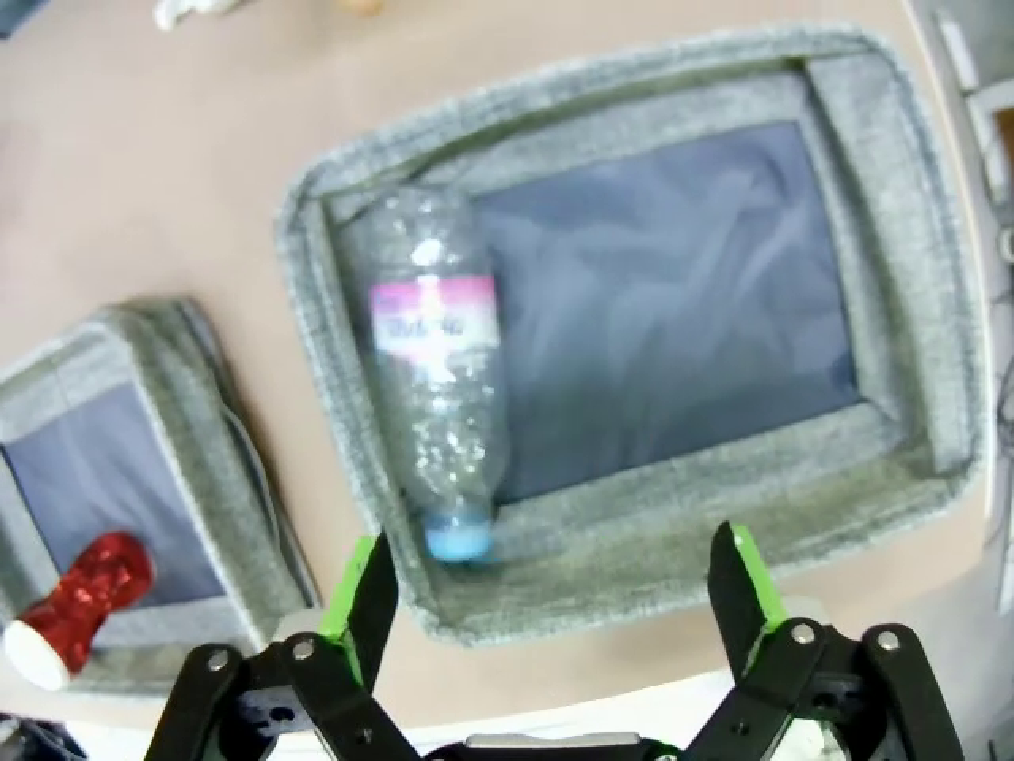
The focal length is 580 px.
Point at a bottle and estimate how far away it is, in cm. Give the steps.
Position in the image: (438, 381)
Edges: (423, 186), (452, 562)
Apparent size = sqrt((452 - 423)^2 + (562 - 186)^2) = 377 px
Actual size: about 18.6 cm
Depth = focal length * actual size / apparent size = 580 * 18.6 / 377 = 28.6 cm
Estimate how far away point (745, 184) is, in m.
0.262
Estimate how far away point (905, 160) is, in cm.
20.0
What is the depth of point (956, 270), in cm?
19.8
